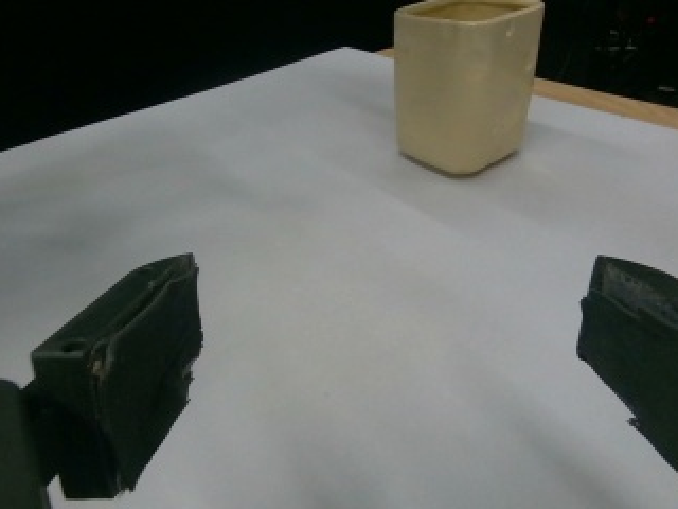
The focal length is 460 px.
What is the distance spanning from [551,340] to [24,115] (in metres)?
0.874

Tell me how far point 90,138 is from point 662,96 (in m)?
1.914

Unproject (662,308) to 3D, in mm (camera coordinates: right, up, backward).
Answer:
(50, -8, -71)

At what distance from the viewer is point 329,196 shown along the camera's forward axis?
345mm

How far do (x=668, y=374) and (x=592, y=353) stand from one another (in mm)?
18

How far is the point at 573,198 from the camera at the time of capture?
312mm

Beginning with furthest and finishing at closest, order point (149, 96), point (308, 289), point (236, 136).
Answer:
point (149, 96) → point (236, 136) → point (308, 289)

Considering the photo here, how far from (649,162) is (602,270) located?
32.4cm

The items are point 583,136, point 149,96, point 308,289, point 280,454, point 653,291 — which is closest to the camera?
point 653,291

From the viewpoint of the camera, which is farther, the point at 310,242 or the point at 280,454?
the point at 310,242

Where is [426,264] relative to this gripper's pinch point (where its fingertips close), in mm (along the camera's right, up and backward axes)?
(43, 1, -161)

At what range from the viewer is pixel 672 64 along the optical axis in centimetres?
156.3

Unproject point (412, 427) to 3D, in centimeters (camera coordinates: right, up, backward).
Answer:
(3.1, -7.3, -19.3)

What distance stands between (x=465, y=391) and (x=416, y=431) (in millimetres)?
30

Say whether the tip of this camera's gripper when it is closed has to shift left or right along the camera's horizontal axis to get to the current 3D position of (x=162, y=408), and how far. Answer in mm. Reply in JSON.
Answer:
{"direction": "left", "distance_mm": 40}

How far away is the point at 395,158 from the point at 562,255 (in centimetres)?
16.4

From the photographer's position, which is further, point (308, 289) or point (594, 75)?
point (594, 75)

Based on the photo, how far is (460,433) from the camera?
0.618 feet

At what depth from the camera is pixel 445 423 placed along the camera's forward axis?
0.631 feet

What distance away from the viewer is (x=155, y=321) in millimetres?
76

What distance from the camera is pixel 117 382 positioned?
66mm

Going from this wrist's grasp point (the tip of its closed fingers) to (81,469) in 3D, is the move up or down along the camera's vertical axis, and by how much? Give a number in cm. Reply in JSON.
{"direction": "down", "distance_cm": 2.5}

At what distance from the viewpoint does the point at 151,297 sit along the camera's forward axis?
0.078 m

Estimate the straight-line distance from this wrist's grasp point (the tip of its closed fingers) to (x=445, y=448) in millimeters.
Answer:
106

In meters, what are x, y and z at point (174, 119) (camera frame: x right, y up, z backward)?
(-0.178, 0.146, -0.500)

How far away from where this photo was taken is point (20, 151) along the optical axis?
18.72 inches

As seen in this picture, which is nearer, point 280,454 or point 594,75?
point 280,454
